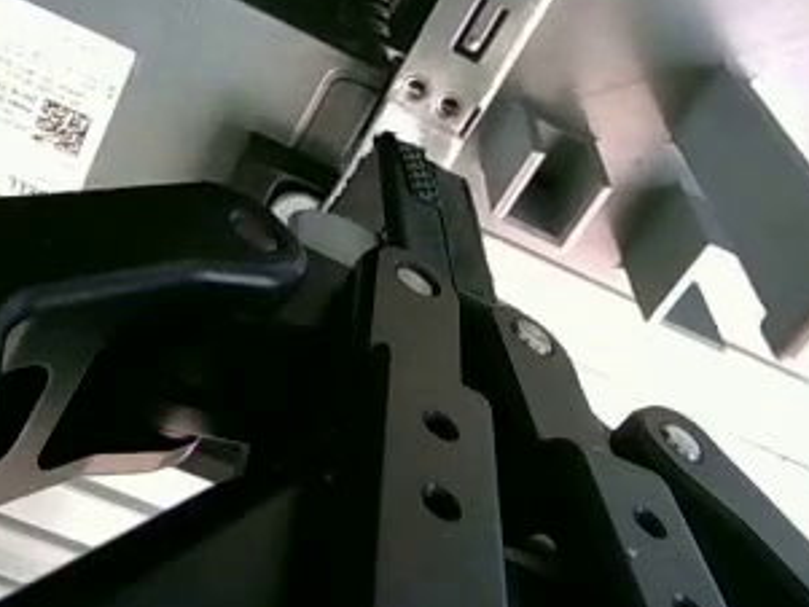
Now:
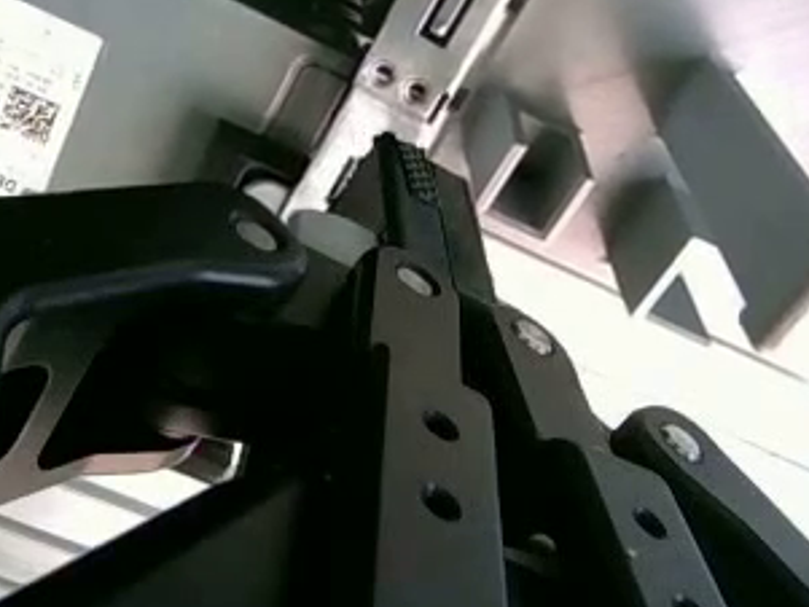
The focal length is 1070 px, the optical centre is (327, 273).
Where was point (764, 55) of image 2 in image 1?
[780, 62]
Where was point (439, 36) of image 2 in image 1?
[472, 51]
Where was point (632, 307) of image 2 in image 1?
[648, 313]
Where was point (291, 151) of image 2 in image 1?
[322, 165]
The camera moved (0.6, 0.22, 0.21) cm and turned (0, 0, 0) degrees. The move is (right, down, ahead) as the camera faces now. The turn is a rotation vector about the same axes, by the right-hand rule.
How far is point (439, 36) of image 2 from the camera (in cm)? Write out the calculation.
Match in image 1: (472, 51)
Lens distortion: small
Without the rotation = (472, 51) rotated by (0, 0, 0) degrees = (472, 51)
Parallax in x = 472 − 439 = 33 px
Pixels from centre = 472 − 327 = 145 px
Depth = (focal length × move right − pixels from centre × move ahead) ÷ parallax = (1070 × 0.6 − 145 × 0.21) ÷ 33 = (642 − 30.45) ÷ 33 = 611.55 ÷ 33 = 18.5 cm
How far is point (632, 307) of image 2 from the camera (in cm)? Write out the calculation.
Match in image 1: (648, 313)
Lens distortion: small
Without the rotation = (648, 313) rotated by (0, 0, 0) degrees = (648, 313)
Parallax in x = 648 − 632 = 16 px
Pixels from centre = 648 − 327 = 321 px
Depth = (focal length × move right − pixels from centre × move ahead) ÷ parallax = (1070 × 0.6 − 321 × 0.21) ÷ 16 = (642 − 67.41) ÷ 16 = 574.59 ÷ 16 = 35.9 cm
